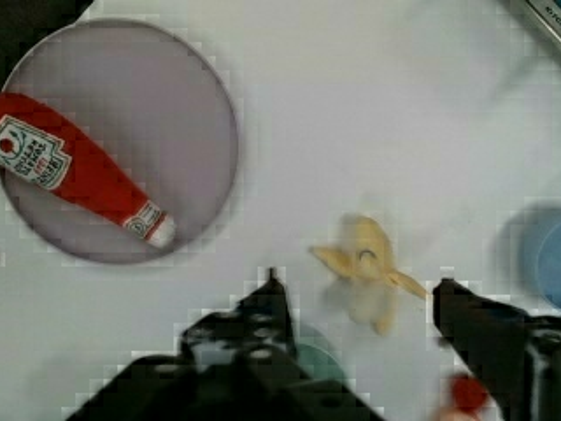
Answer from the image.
**Question:** Determine whether the white table at pixel [369, 106] is positioned at a distance of less than 0.3 m from the camera.
**Answer:** no

**Question:** Let me know the depth of the pale yellow banana at pixel [363, 258].
**Answer:** Estimated at 0.576 m.

**Question:** Range to the surface at [551, 171]?
**Answer:** I'd say 0.591 m.

**Question:** What depth would a depth sensor at the camera report for the surface at [170, 200]?
**Answer:** 0.558 m.

**Question:** Judge whether the surface at [384, 51] lies more than 1 m away from the camera.
**Answer:** no

**Question:** What distance separates the surface at [128, 244] from the camera?
**Answer:** Approximately 0.556 m.

**Question:** Tell me the distance between the pale yellow banana at pixel [363, 258] and the white table at pixel [369, 106].
**Answer:** That's roughly 0.162 m.

**Question:** Distance from the surface at [551, 171] to the surface at [474, 283]?
**Answer:** They're about 0.146 m apart.

